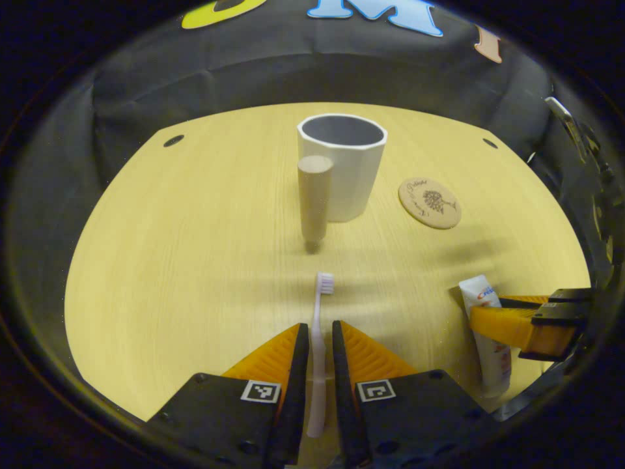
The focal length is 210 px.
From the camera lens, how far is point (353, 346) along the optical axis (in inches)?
4.06

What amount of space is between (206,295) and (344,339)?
0.478 ft

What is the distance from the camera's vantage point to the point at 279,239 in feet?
0.72

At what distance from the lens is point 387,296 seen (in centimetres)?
18.0

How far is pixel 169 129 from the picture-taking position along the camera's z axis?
437 millimetres

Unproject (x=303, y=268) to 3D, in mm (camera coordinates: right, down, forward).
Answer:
(-9, 37, 200)

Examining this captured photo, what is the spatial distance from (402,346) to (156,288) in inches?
10.59

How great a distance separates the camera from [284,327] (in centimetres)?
16.5

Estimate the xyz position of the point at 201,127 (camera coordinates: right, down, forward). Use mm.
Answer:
(-286, -311, 405)

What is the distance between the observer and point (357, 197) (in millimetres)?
202

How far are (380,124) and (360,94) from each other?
7.85 inches

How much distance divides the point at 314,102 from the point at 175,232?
1.699 feet

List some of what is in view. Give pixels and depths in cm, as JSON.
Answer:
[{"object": "pale yellow wood-grain counter", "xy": [209, 260], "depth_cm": 20.3}]

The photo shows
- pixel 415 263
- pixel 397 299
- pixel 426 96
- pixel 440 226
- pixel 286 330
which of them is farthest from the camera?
pixel 426 96

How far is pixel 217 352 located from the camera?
5.83 inches

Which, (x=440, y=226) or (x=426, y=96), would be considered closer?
(x=440, y=226)

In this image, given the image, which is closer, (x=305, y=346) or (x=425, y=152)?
(x=305, y=346)

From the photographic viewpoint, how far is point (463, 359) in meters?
0.13
